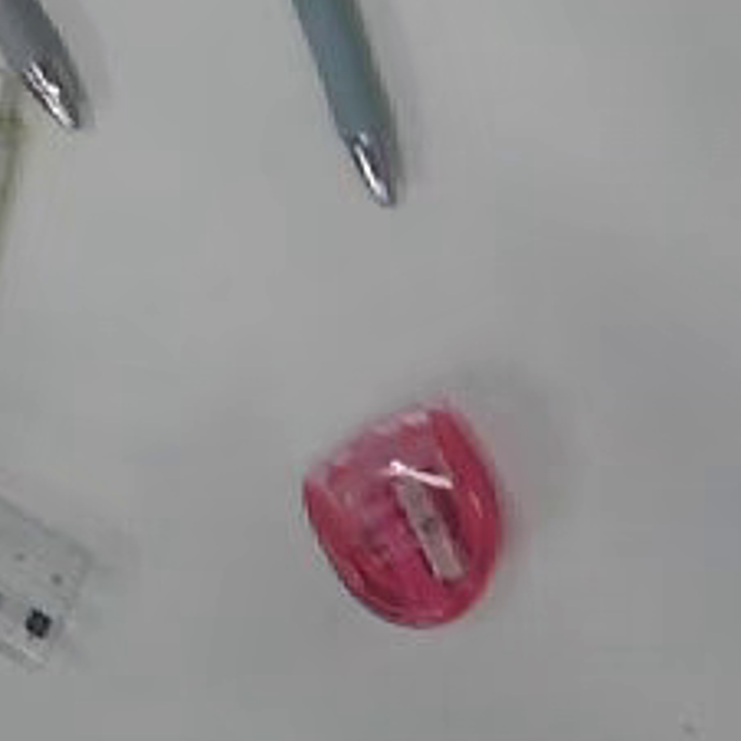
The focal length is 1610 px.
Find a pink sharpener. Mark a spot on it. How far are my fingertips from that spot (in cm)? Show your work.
Where the fingertips would meet: at (382, 480), depth ≈ 12.1 cm
Pink sharpener: at (401, 506), depth ≈ 33.9 cm
Forward = object depth − fingertip depth = 33.9 − 12.1 = 21.8 cm
Right of the fingertips ≈ 0.2 cm
Down from the fingertips ≈ 5.1 cm
Total distance = √(forward² + right² + down²) = √(21.8² + 0.2² + 5.1²) = 22.4 cm
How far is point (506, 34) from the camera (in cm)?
35.0
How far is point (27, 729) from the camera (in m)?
0.374
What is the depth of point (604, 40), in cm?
34.6
